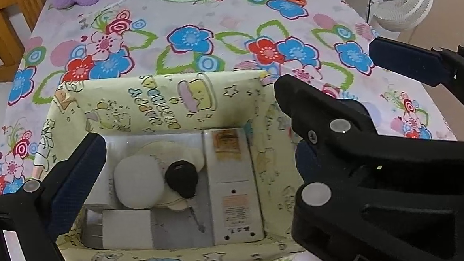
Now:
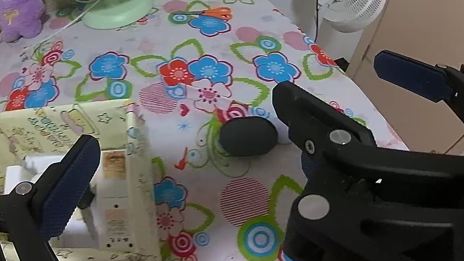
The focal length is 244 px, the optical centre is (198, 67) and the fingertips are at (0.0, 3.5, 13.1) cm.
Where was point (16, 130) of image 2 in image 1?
[103, 104]
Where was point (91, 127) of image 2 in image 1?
[210, 101]
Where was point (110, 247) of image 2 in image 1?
[229, 239]
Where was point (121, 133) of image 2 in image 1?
[240, 109]
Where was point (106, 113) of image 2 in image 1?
[236, 85]
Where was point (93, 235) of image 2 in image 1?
[201, 227]
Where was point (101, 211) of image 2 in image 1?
[216, 198]
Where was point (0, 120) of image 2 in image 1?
[83, 90]
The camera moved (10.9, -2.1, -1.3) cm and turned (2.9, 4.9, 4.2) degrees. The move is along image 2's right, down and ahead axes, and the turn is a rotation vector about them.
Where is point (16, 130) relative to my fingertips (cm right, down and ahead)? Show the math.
Match in image 1: (103, 104)
Lens distortion: too large to triangulate
Estimated depth ≈ 21.9 cm
Right of the camera ≈ -21.4 cm
Down from the camera ≈ 7.3 cm
From the fingertips = (right, down, depth) − fingertips = (-21.4, 7.3, 21.9) − (0.0, 3.5, 13.1) = (-21.4, 3.8, 8.8) cm
Would closing now pinch that exact spot? no
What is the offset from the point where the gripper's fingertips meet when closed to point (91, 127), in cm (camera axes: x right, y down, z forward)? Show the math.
Match in image 1: (210, 101)
Lens distortion: too large to triangulate
Estimated depth ≈ 23.6 cm
Right of the camera ≈ -11.5 cm
Down from the camera ≈ 6.4 cm
From the fingertips = (right, down, depth) − fingertips = (-11.5, 6.4, 23.6) − (0.0, 3.5, 13.1) = (-11.5, 2.9, 10.5) cm
Would closing now pinch that exact spot? no
